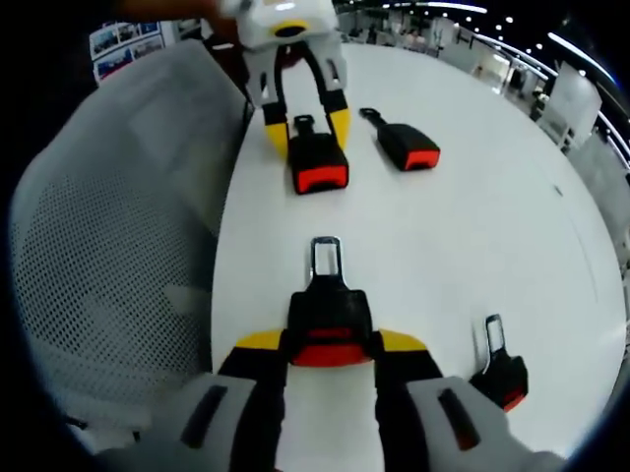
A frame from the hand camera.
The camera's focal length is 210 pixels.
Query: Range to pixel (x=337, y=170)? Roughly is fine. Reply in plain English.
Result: Along the camera's viewing axis, pixel (x=337, y=170) is 17 centimeters out.
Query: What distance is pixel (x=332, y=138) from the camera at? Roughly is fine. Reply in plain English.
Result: The estimated depth of pixel (x=332, y=138) from the camera is 20 centimeters.
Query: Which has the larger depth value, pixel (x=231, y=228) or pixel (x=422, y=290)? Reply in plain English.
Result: Comparing pixel (x=422, y=290) and pixel (x=231, y=228), the more distant object is pixel (x=231, y=228).
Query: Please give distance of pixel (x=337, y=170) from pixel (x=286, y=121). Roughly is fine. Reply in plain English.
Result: The distance of pixel (x=337, y=170) from pixel (x=286, y=121) is about 8 centimeters.
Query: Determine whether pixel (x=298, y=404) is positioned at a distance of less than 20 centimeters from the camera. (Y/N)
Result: Y.
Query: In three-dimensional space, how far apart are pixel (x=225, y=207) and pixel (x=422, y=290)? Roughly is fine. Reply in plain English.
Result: The distance separating pixel (x=225, y=207) and pixel (x=422, y=290) is roughly 19 centimeters.
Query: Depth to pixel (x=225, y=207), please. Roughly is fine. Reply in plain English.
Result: The scene depth at pixel (x=225, y=207) is 19 centimeters.
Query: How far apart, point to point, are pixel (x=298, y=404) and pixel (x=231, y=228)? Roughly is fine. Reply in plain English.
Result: Pixel (x=298, y=404) and pixel (x=231, y=228) sit about 15 centimeters from each other.
